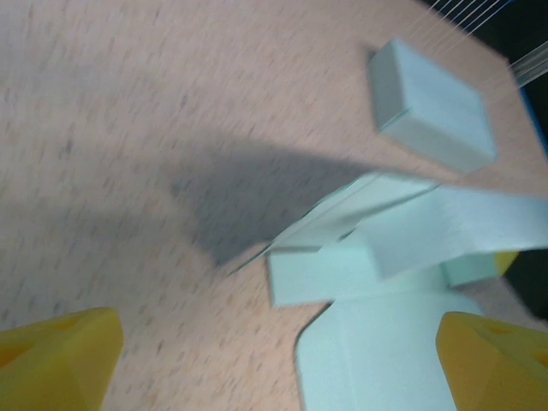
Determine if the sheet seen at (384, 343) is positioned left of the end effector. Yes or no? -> no
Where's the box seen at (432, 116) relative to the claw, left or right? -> right
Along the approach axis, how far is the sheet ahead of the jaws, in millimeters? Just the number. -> 110
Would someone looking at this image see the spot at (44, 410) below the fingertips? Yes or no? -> yes
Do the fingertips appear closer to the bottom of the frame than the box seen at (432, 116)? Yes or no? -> yes
